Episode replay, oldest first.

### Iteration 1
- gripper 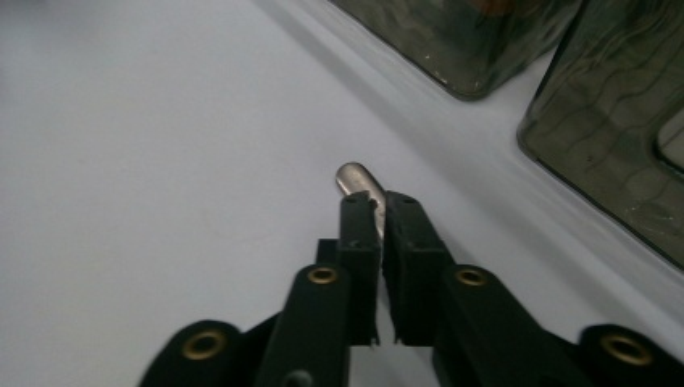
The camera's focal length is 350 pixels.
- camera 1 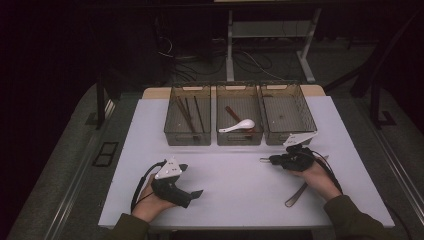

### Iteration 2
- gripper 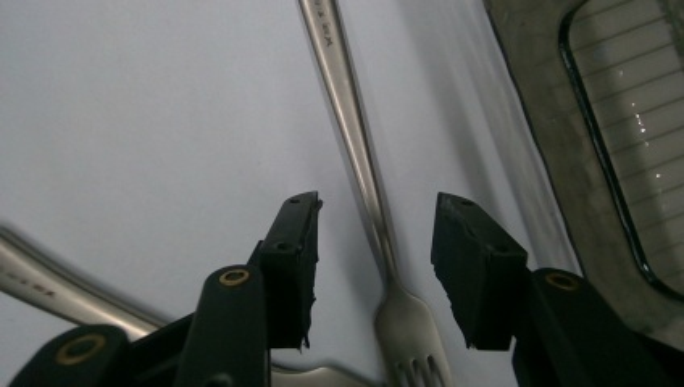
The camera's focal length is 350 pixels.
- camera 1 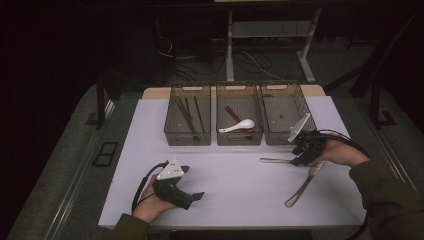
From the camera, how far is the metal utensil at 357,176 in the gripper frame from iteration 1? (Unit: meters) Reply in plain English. About 0.133 meters from the camera.
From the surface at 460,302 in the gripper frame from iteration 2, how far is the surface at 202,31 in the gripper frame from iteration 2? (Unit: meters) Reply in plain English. Around 0.124 meters.
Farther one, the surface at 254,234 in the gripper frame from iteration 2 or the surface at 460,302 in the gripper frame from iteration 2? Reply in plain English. That would be the surface at 254,234 in the gripper frame from iteration 2.
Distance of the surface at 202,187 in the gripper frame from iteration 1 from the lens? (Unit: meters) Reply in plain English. 0.140 meters from the camera.
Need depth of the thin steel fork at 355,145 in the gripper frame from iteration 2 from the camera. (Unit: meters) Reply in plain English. It's roughly 0.128 meters from the lens.
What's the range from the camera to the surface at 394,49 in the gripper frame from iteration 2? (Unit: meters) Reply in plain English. 0.129 meters or so.
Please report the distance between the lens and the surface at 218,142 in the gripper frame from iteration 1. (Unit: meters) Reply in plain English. Maybe 0.150 meters.
